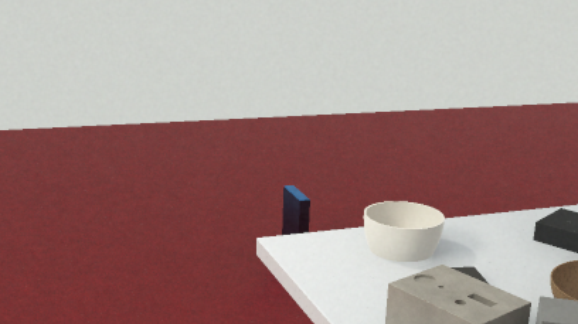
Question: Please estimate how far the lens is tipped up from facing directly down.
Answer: 73 deg

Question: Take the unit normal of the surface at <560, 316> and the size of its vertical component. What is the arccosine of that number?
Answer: 1 deg

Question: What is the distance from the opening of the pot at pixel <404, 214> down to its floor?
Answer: 5 cm

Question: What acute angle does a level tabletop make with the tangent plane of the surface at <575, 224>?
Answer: 1 deg

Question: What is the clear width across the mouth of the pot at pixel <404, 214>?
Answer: 12 cm

